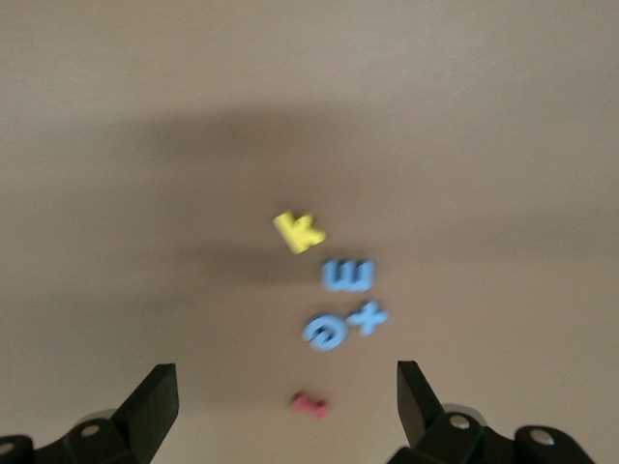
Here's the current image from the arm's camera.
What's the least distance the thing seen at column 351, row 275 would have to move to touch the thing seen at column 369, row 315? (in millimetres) 12 mm
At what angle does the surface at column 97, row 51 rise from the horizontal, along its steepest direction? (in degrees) 0 deg
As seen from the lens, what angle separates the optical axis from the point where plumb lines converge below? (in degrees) 21 deg
